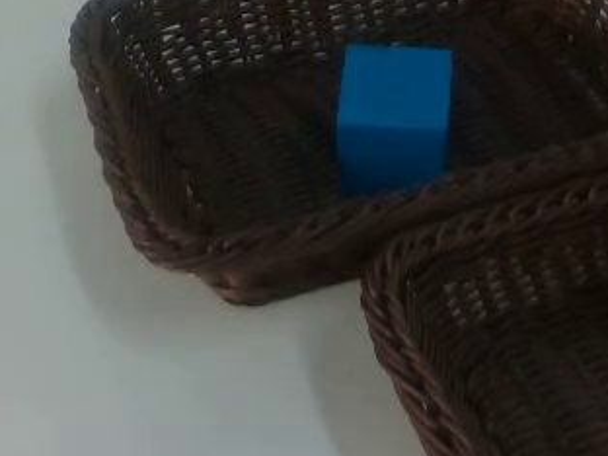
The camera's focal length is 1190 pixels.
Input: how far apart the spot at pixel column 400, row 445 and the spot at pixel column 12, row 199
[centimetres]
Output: 23.7 cm
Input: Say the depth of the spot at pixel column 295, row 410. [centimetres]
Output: 51.1 cm
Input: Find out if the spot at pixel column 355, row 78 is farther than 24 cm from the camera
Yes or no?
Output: Yes
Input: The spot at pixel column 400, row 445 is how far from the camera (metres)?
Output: 0.498 m
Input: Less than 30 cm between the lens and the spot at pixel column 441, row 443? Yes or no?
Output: No
